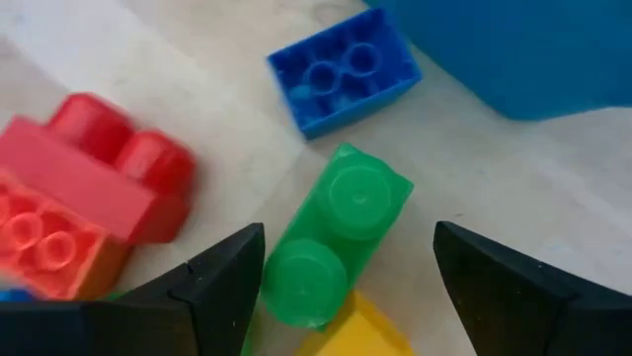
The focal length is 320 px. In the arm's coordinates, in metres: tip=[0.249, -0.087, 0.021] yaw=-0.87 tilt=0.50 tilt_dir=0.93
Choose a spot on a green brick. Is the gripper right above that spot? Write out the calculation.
Green brick: pixel (346, 217)
Spot straight below the gripper: (348, 234)
Offset right in the picture: about 0.000 m
Offset up in the picture: about 0.006 m
Picture right, in the arm's axes = (cos(yaw), sin(yaw)) = (cos(-0.87), sin(-0.87)) = (0.645, -0.764)
Picture up, in the arm's axes = (-sin(yaw), cos(yaw)) = (0.764, 0.645)
Move = offset right * picture right + offset up * picture up = 0.000 * (0.645, -0.764) + 0.006 * (0.764, 0.645) = (0.005, 0.004) m
Target = tip + move = (0.249, -0.087) + (0.005, 0.004) = (0.254, -0.083) m
Length of the move = sqrt(0.005^2 + 0.004^2) = 0.006 m
Lined up (within 0.02 m)? 0.006 < 0.02, so yes
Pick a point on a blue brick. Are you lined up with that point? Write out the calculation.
Blue brick: pixel (348, 69)
Spot straight below the gripper: (348, 234)
Offset right in the picture: about 0.000 m
Offset up in the picture: about 0.062 m
Picture right, in the arm's axes = (cos(yaw), sin(yaw)) = (cos(-0.87), sin(-0.87)) = (0.645, -0.764)
Picture up, in the arm's axes = (-sin(yaw), cos(yaw)) = (0.764, 0.645)
Move = offset right * picture right + offset up * picture up = 0.000 * (0.645, -0.764) + 0.062 * (0.764, 0.645) = (0.047, 0.040) m
Target = tip + move = (0.249, -0.087) + (0.047, 0.040) = (0.296, -0.047) m
Length of the move = sqrt(0.047^2 + 0.040^2) = 0.062 m
Lined up (within 0.02 m)? 0.062 >= 0.02, so no
